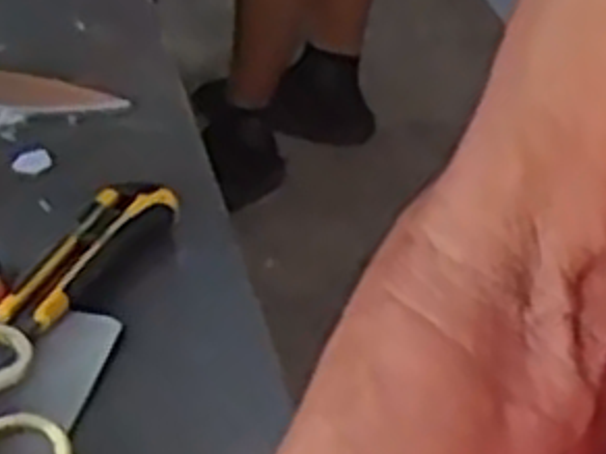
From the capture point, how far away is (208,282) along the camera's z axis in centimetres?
73.9

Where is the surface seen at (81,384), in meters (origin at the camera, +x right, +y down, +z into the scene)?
(-0.105, 0.076, 0.670)

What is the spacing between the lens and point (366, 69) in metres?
2.258

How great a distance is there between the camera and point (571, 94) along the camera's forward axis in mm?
333

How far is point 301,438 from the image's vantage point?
0.383 metres

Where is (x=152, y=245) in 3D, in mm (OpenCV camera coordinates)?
(-80, 10, 754)

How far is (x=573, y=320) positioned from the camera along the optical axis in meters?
0.383

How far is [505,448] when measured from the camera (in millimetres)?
378

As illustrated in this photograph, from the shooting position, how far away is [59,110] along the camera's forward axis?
0.875 meters

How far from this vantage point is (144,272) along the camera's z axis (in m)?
0.740

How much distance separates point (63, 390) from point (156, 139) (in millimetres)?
247

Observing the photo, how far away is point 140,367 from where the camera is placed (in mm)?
688

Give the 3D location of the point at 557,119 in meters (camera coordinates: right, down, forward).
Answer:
(0.058, -0.025, 0.342)

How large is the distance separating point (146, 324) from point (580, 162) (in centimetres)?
39.7
